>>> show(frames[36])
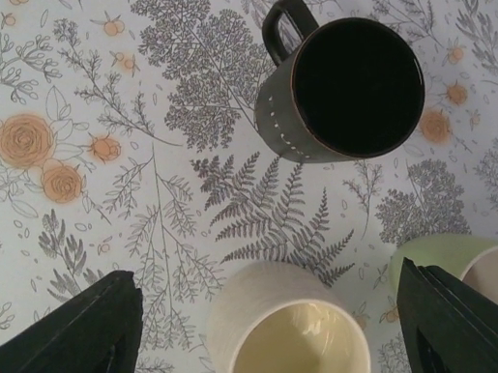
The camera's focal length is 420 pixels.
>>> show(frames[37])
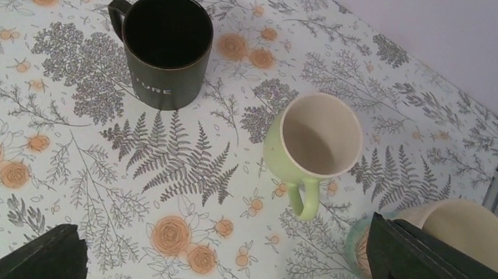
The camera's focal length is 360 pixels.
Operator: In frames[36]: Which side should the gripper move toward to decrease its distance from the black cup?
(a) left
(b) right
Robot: (b) right
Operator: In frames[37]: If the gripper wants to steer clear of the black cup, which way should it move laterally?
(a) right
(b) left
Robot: (a) right
